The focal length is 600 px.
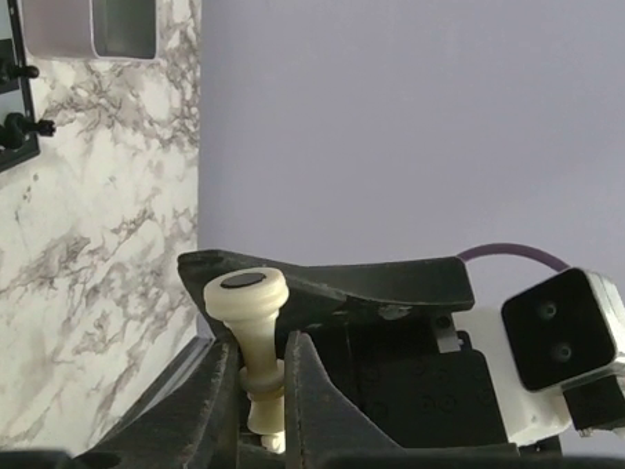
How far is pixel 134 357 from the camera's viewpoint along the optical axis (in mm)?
647

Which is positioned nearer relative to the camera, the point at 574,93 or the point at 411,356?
the point at 411,356

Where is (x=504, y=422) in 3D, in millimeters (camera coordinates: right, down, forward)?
(75, 74, 233)

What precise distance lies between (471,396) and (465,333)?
0.032 meters

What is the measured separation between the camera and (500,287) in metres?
0.809

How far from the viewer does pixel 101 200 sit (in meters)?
0.546

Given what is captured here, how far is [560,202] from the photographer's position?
2.559 ft

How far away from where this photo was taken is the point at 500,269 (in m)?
0.804

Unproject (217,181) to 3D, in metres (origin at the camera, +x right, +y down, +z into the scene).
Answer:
(-0.134, -0.073, 0.839)

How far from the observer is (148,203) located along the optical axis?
2.144 feet

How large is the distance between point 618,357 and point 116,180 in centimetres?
47.4

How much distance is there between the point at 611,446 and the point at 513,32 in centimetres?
58.4

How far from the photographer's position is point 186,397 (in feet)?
0.317

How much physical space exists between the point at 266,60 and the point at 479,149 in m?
0.299

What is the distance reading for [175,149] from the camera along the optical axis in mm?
723

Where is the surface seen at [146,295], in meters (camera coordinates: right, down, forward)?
(-0.188, 0.070, 0.668)

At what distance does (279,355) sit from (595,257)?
739 millimetres

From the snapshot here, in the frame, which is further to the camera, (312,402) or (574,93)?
(574,93)

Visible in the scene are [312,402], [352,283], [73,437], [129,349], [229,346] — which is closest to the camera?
[312,402]

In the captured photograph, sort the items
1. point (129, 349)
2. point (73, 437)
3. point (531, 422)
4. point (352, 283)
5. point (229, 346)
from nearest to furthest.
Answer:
point (229, 346), point (352, 283), point (531, 422), point (73, 437), point (129, 349)

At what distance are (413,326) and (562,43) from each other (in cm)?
61.8

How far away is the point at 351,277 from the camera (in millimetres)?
213

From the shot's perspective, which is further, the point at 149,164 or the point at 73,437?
the point at 149,164
